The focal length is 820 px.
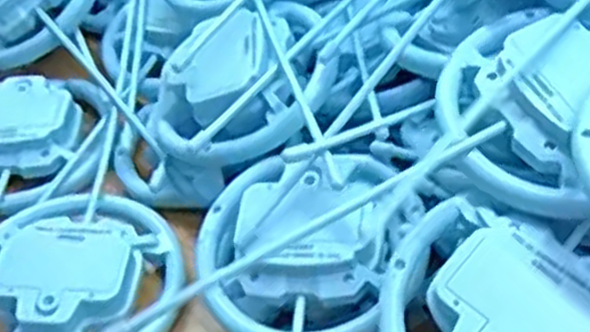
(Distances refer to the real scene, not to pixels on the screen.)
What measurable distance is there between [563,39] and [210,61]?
0.180 metres

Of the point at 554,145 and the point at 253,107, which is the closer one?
the point at 554,145

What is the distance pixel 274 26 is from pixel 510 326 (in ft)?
0.703

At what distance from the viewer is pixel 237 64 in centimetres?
41.6

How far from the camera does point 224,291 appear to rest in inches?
14.17

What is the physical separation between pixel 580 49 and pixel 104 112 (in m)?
0.272

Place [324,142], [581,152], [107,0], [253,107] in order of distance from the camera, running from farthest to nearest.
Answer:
[107,0] > [253,107] > [324,142] > [581,152]

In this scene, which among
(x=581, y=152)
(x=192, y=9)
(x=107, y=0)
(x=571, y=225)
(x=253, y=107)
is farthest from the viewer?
(x=107, y=0)

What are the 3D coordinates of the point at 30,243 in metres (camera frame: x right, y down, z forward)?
(-0.124, 0.037, 0.402)

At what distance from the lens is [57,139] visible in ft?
1.553

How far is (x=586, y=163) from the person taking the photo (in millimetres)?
279

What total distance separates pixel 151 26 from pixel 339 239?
0.224 m

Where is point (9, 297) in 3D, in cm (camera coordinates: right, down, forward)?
(-12.7, 5.9, 38.2)

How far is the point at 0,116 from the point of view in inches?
18.77

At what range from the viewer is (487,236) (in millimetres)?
301

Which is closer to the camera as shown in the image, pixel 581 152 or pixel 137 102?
pixel 581 152

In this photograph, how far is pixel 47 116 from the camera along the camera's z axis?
1.536ft

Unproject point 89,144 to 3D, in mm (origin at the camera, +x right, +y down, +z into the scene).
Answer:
(-113, -12, 468)

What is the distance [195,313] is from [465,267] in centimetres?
16.2

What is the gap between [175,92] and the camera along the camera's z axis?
427 mm

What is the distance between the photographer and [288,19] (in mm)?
452

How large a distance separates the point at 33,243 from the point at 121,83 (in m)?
0.124
